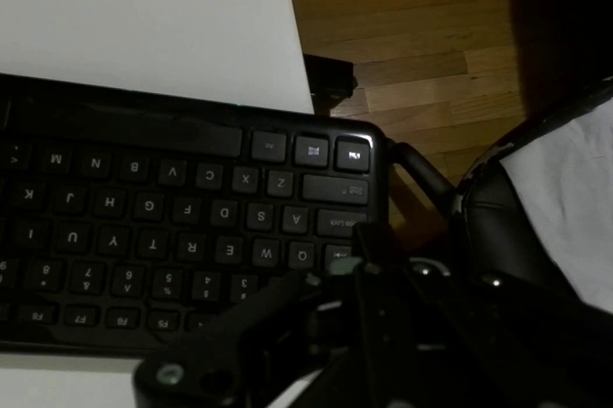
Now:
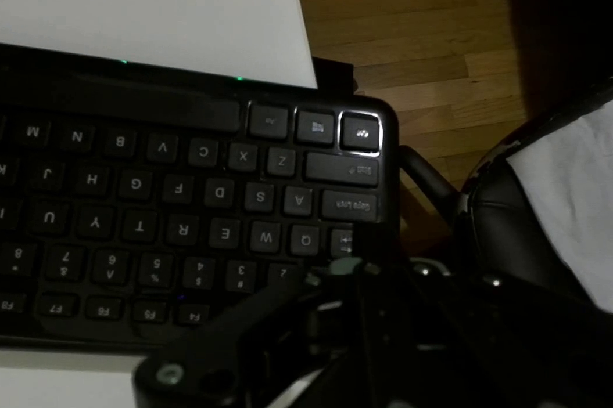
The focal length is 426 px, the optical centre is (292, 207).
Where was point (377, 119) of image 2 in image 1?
[368, 141]
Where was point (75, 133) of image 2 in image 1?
[94, 160]
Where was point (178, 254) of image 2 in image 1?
[187, 269]
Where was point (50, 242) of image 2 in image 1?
[73, 259]
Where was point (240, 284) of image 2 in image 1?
[243, 295]
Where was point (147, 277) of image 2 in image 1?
[160, 290]
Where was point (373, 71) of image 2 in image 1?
[373, 67]
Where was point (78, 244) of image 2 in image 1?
[98, 260]
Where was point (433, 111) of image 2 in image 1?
[432, 108]
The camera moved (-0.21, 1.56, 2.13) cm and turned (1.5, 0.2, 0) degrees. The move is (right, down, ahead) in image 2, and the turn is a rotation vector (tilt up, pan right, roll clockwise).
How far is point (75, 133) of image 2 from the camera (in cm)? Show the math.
Same point in image 1: (94, 160)
Lens distortion: small
Without the rotation = (94, 160) rotated by (-1.5, -0.2, 0) degrees = (93, 171)
Parallax in y = 171 - 133 = 38 px
Pixels from centre = 171 - 207 = -36 px
Depth = (focal length * move down - pixels from centre * move ahead) / parallax = (426 * 1.56 - (-36) * 2.13) / 38 = (664.56 - (-76.68)) / 38 = 741.24 / 38 = 19.5 cm
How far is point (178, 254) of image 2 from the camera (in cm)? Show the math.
Same point in image 1: (187, 269)
Lens distortion: small
Without the rotation = (187, 269) rotated by (-1.5, -0.2, 0) degrees = (185, 280)
Parallax in y = 280 - 254 = 26 px
Pixels from centre = 280 - 207 = 73 px
Depth = (focal length * move down - pixels from centre * move ahead) / parallax = (426 * 1.56 - 73 * 2.13) / 26 = (664.56 - 155.49) / 26 = 509.07 / 26 = 19.6 cm
